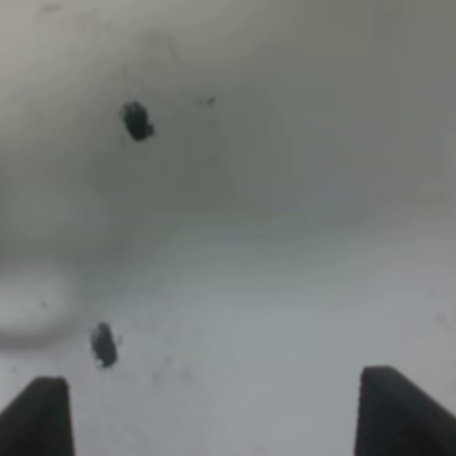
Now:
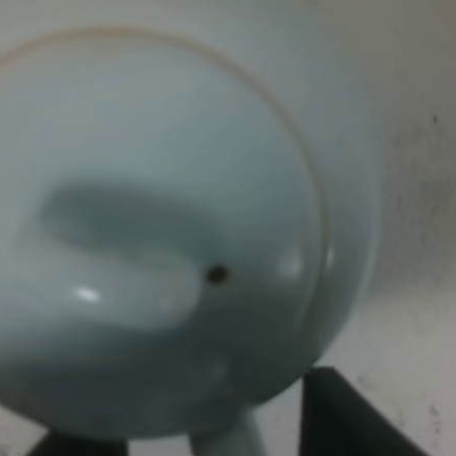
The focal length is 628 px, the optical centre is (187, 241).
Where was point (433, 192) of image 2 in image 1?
[62, 359]
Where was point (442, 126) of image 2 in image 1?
[51, 307]
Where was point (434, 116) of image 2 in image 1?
[42, 301]
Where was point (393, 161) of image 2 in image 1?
[21, 342]
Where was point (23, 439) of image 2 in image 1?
out of view
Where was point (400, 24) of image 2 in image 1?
out of view
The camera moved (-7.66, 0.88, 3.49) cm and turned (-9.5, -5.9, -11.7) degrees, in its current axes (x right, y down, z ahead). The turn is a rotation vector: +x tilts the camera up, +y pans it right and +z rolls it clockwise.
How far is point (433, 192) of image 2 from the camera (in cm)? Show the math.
Same point in image 1: (62, 359)
Lens distortion: small
Without the rotation = (62, 359) rotated by (9.5, 5.9, 11.7) degrees = (119, 233)
Disparity in x = 119 - 433 = -314 px
Pixels from centre = 119 - 187 = -68 px
Depth = (focal length × move right - pixels from centre × move ahead) / disparity = (628 × (-7.66) - (-68) × 3.49) / (-314) = (-4810.48 - (-237.32)) / (-314) = -4573.16 / (-314) = 14.6 cm
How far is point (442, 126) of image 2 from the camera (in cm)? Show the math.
Same point in image 1: (51, 307)
Lens distortion: small
Without the rotation = (51, 307) rotated by (9.5, 5.9, 11.7) degrees = (117, 181)
Disparity in x = 117 - 442 = -325 px
Pixels from centre = 117 - 187 = -70 px
Depth = (focal length × move right - pixels from centre × move ahead) / disparity = (628 × (-7.66) - (-70) × 3.49) / (-325) = (-4810.48 - (-244.3)) / (-325) = -4566.18 / (-325) = 14.0 cm
